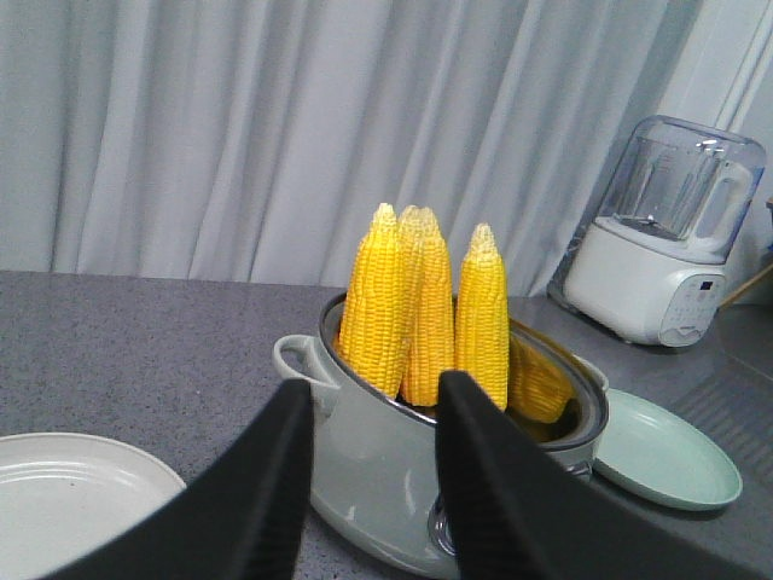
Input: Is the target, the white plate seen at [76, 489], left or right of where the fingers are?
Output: Left!
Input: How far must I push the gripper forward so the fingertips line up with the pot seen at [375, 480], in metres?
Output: Roughly 0.222 metres ahead of the tips.
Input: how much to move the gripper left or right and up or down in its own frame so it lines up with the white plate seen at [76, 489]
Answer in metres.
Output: Move 0.199 metres left and 0.220 metres down.
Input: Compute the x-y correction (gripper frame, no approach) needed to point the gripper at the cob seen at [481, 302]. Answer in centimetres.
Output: It's 10.6 centimetres right and 15.2 centimetres down.
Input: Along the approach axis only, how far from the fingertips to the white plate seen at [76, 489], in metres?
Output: The white plate seen at [76, 489]: 0.232 metres.
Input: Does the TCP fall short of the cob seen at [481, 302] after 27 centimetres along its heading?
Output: yes
